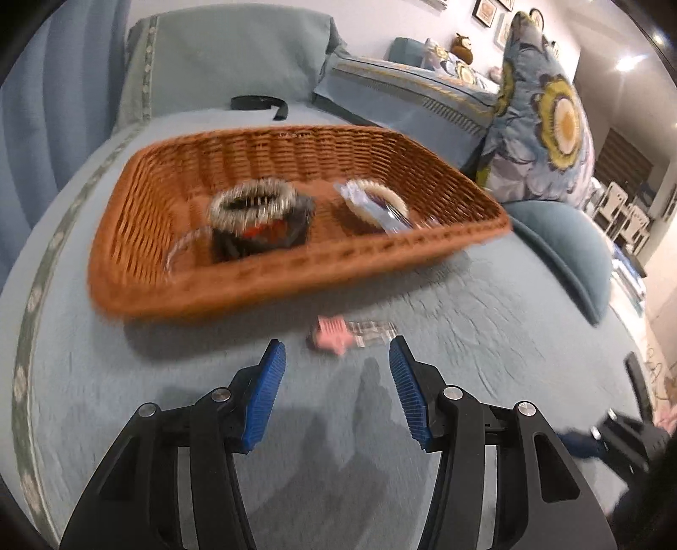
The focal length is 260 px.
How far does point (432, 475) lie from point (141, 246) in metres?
0.208

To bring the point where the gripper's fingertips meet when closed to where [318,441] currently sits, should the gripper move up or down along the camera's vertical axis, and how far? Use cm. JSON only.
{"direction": "down", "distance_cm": 4.4}

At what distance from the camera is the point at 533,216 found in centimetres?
33.6

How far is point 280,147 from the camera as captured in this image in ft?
0.745

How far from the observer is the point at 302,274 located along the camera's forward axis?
0.328 feet

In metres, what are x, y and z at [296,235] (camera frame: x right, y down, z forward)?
(-0.021, -0.022, 0.129)

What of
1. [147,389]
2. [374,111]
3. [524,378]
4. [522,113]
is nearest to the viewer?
[147,389]

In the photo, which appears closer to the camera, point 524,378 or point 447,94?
point 524,378

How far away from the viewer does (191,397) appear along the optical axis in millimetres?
109

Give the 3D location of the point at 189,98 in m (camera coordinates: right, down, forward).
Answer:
(-0.505, -0.615, 0.616)

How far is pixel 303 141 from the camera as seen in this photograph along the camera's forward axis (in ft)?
0.765

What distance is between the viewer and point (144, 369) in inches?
4.35

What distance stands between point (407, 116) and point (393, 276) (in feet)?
1.621

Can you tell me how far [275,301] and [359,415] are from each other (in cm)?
8.5

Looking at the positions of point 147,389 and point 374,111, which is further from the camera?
point 374,111

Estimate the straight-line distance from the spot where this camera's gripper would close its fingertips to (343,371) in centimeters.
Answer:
1.8

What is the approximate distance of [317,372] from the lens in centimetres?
13.5

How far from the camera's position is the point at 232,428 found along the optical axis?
0.066 m

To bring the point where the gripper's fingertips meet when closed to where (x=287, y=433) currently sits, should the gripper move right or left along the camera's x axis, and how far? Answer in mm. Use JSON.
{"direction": "left", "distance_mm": 24}

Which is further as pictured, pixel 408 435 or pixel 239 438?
pixel 408 435

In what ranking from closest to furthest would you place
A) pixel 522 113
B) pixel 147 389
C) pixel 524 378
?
pixel 147 389 → pixel 524 378 → pixel 522 113

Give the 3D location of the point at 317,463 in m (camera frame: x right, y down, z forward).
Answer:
(-0.010, 0.087, 0.101)

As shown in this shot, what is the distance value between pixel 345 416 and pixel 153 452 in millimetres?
94

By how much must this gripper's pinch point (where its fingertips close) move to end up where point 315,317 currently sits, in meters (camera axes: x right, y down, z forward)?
(-0.014, -0.011, 0.028)

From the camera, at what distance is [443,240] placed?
0.136 metres

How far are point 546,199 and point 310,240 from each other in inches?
17.83

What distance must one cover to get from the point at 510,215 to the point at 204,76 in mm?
978
